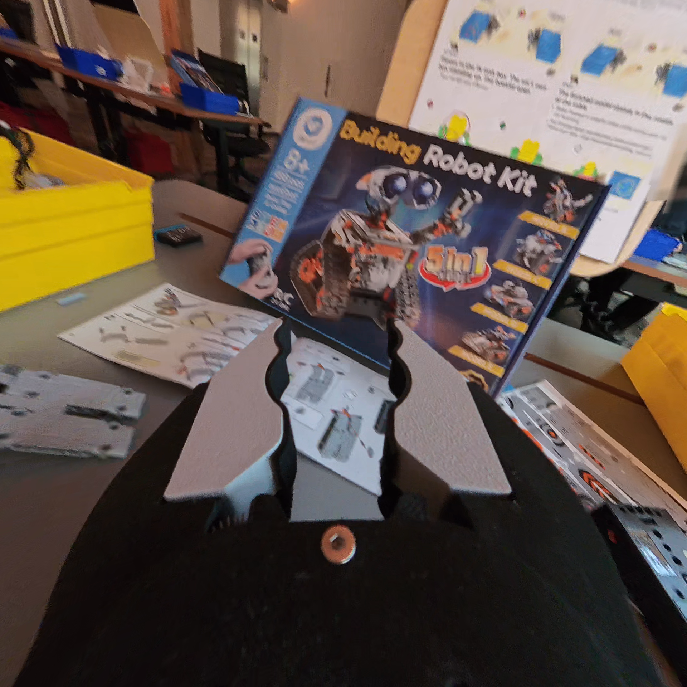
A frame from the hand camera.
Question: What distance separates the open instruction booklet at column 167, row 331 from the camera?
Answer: 0.293 m.

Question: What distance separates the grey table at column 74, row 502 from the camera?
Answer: 0.173 m.

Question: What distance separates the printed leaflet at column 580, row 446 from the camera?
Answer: 0.297 m.

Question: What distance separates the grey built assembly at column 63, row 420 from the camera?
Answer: 0.187 m.

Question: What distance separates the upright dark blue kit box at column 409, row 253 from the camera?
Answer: 0.278 m.

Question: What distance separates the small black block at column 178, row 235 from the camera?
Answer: 0.443 m.

